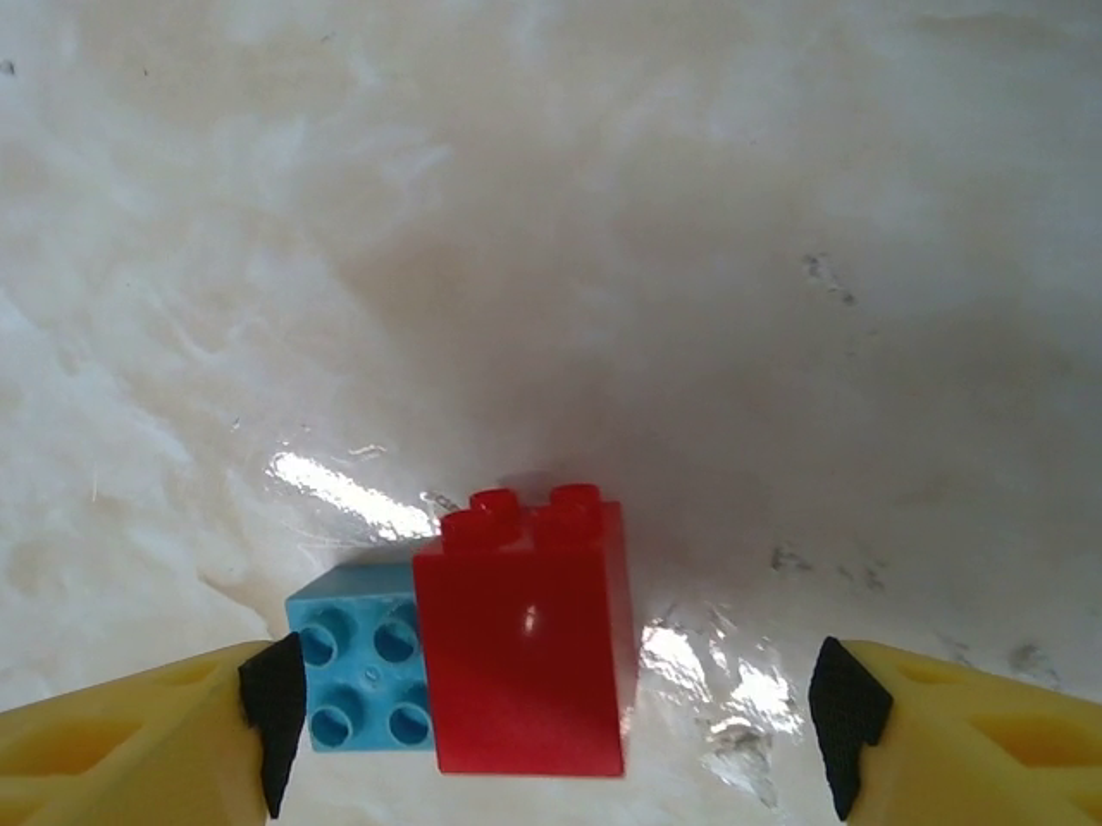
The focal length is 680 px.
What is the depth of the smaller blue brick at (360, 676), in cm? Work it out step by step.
True span: about 3.7 cm
Opposite edges: (345, 563), (370, 751)
Span in the image = sqrt((370 - 345)^2 + (751 - 563)^2) = 190 px
Depth = focal length * true span / span in the image = 680 * 3.7 / 190 = 13.2 cm
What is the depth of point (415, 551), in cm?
14.4
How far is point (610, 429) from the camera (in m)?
0.13
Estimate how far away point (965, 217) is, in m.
0.12
